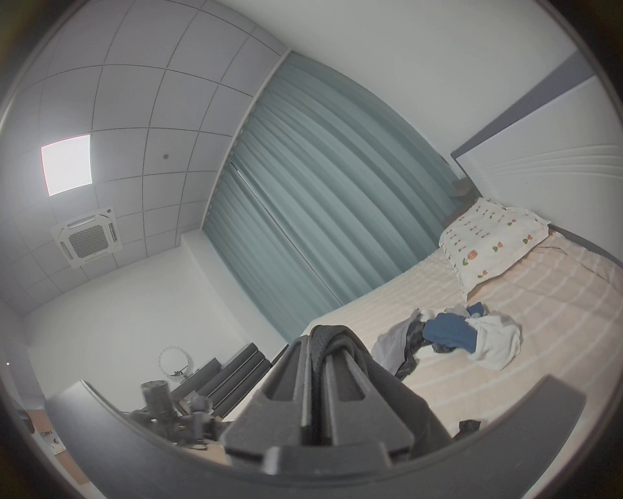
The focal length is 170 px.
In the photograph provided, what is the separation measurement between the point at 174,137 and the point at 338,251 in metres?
2.27

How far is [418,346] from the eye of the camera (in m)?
0.48

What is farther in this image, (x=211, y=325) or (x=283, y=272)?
(x=211, y=325)

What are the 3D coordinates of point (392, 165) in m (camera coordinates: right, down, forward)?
(0.701, -0.720, 1.270)

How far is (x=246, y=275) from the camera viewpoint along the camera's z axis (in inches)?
109.05

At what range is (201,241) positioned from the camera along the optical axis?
2.95 meters

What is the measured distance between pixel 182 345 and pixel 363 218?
3.20 meters

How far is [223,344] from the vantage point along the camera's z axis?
2.47 metres

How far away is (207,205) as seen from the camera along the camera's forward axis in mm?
2703

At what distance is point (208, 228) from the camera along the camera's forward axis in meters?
2.99

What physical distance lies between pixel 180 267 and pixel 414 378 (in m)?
3.70

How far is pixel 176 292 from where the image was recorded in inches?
97.16

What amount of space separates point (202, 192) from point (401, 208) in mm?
2841

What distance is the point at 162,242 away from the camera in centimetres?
249.2

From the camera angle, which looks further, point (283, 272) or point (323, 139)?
point (283, 272)

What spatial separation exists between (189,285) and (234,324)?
1108mm

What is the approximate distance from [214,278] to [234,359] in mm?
1418

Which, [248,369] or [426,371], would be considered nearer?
[426,371]

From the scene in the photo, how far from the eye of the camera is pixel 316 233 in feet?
6.01

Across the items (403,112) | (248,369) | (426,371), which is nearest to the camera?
(426,371)

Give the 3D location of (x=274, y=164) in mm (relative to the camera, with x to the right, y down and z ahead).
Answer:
(-428, -1001, 1828)

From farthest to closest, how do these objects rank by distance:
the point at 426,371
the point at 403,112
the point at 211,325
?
the point at 211,325, the point at 403,112, the point at 426,371

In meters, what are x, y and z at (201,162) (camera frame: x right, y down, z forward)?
(-1.516, -1.205, 1.923)
